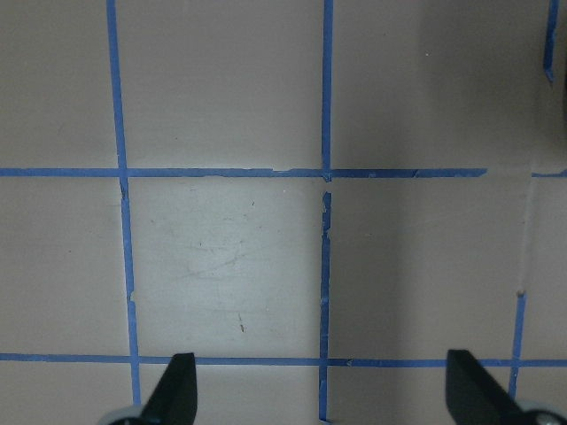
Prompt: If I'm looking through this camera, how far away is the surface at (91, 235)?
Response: The surface at (91, 235) appears at a camera distance of 0.499m.

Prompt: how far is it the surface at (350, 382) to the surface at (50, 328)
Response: distance from the surface at (350, 382) to the surface at (50, 328) is roughly 0.389m

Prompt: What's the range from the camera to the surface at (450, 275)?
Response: The picture puts the surface at (450, 275) at a depth of 0.500m.

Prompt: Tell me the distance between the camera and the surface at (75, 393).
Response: The surface at (75, 393) has a depth from the camera of 0.537m.

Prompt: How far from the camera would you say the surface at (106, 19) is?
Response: The distance from the camera to the surface at (106, 19) is 0.456m.

